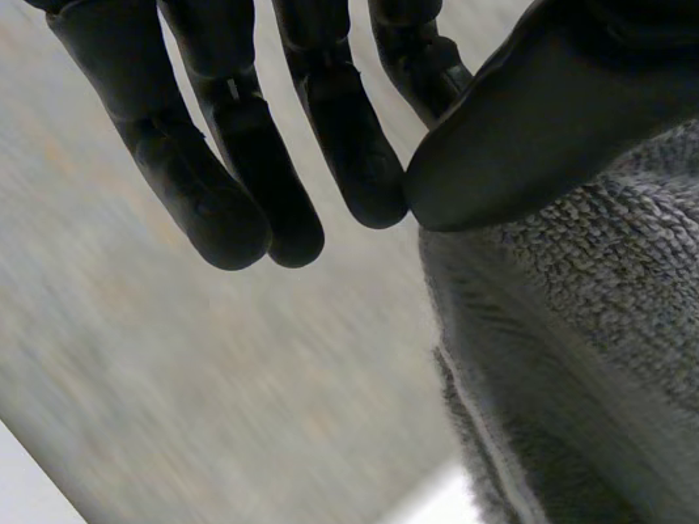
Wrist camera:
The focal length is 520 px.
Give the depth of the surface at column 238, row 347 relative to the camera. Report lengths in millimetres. 608
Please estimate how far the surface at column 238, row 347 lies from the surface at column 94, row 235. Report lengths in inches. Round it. 8
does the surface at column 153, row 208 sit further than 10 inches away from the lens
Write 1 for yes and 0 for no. 1
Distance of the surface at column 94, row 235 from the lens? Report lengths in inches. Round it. 24
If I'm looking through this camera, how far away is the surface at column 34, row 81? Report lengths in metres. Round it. 0.60
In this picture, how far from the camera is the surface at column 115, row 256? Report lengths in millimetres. 603
